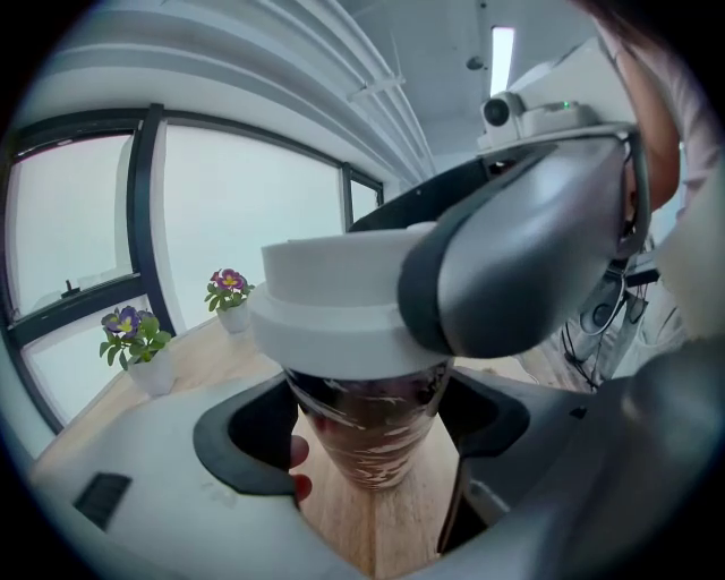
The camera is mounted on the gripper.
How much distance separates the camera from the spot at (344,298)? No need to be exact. 7 centimetres
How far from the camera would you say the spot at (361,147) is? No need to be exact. 138 centimetres
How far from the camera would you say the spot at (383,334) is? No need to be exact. 6 centimetres
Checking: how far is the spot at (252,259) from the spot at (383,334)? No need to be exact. 124 centimetres
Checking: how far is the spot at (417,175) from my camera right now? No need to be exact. 257 centimetres
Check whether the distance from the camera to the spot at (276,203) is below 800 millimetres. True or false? false
